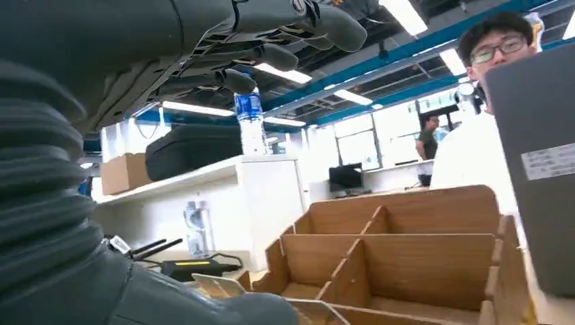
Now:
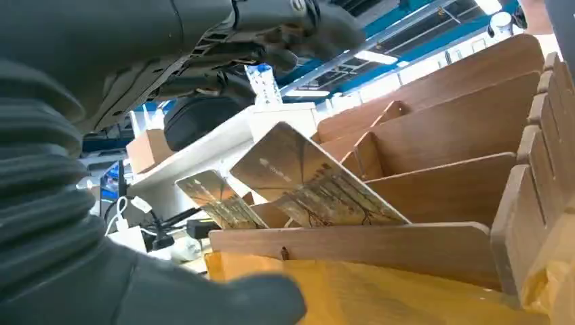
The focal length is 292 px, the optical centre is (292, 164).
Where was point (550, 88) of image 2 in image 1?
[501, 261]
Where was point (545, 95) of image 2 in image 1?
[495, 270]
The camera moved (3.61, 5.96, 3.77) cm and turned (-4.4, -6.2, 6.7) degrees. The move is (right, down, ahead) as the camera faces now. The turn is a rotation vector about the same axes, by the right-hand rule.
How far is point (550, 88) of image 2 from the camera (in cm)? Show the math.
Same point in image 1: (501, 261)
Lens distortion: small
Without the rotation = (501, 261) rotated by (4.4, 6.2, -6.7) degrees = (558, 216)
Disparity in y = 216 - 88 = 128 px
Pixels from centre = 216 - 164 = 52 px
Depth = (focal length × move down - pixels from centre × move ahead) / disparity = (292 × 5.96 - 52 × 3.77) / 128 = (1740.32 - 196.04) / 128 = 1544.28 / 128 = 12.1 cm
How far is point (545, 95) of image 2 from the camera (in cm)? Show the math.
Same point in image 1: (495, 270)
Lens distortion: small
Without the rotation = (495, 270) rotated by (4.4, 6.2, -6.7) degrees = (551, 226)
Disparity in y = 226 - 95 = 131 px
Pixels from centre = 226 - 164 = 62 px
Depth = (focal length × move down - pixels from centre × move ahead) / disparity = (292 × 5.96 - 62 × 3.77) / 131 = (1740.32 - 233.74) / 131 = 1506.58 / 131 = 11.5 cm
